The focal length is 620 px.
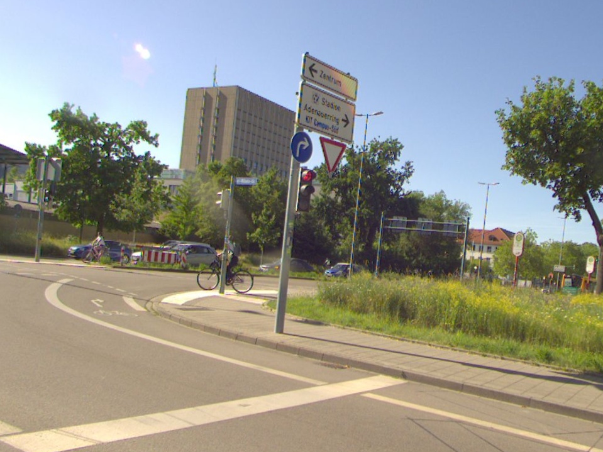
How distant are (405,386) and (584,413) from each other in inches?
96.6

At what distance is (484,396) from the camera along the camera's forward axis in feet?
28.4

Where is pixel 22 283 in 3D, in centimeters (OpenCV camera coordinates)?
(-728, 148, 1687)

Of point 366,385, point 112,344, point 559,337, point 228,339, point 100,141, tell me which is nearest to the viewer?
point 366,385

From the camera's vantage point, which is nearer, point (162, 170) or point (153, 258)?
point (153, 258)

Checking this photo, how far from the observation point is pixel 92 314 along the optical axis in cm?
1303

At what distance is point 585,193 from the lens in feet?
82.7

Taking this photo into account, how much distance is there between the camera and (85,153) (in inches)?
2182

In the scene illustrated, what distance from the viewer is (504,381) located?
31.0 ft

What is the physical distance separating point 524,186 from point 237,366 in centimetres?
2251

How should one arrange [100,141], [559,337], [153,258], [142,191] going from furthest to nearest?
[100,141], [142,191], [153,258], [559,337]

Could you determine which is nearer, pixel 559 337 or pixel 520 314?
pixel 559 337

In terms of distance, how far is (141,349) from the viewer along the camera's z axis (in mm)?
9526

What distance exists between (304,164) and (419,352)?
416 cm

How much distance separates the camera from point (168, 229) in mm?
75445

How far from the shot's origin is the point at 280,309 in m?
16.0

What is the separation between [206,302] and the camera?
669 inches

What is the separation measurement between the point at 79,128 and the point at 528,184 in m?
40.9

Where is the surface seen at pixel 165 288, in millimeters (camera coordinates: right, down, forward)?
(-4163, 1902, 19471)

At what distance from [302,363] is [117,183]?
45.2 metres

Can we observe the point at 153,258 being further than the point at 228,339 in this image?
Yes

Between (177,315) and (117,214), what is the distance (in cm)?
3516

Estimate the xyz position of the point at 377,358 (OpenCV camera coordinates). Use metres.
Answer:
(1.30, 2.17, 10.31)
